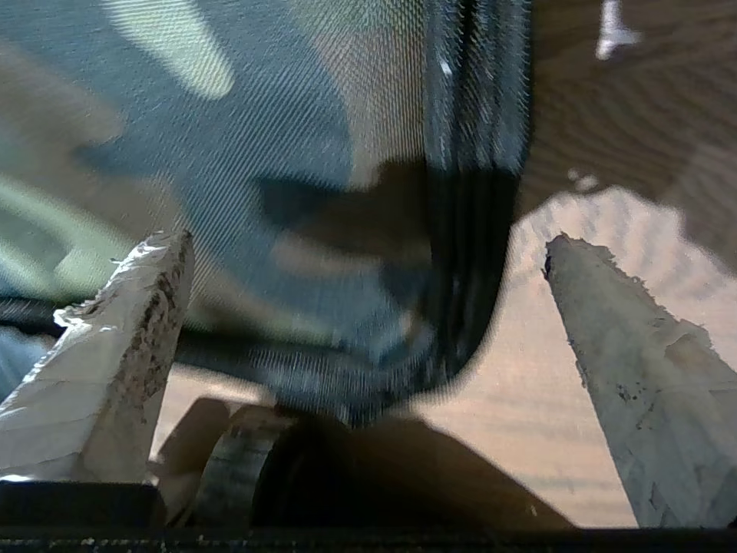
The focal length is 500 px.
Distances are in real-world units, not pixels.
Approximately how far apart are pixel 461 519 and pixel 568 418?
17.2 centimetres

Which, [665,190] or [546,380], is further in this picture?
[546,380]

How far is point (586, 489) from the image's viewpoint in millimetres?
415

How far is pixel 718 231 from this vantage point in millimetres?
290

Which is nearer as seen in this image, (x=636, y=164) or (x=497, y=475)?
(x=636, y=164)

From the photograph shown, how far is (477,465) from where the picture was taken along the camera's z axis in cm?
44.2

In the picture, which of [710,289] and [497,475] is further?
[497,475]

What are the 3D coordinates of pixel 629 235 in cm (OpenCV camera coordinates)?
(15.4, -2.4, 30.5)

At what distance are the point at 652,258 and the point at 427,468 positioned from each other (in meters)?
0.273

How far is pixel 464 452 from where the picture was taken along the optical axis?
0.440 metres

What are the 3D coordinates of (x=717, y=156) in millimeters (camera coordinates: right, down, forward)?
(182, -63, 272)

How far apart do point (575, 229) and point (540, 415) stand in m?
0.158

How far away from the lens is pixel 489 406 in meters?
0.407

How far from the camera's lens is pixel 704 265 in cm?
30.1

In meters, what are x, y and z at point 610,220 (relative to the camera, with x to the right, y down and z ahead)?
(0.143, -0.033, 0.305)

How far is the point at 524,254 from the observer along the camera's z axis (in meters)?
0.333

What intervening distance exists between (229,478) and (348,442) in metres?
0.133

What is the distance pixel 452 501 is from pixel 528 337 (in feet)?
0.686

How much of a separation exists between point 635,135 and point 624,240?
0.062 metres

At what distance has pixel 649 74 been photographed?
263 millimetres

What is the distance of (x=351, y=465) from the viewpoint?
0.499 metres
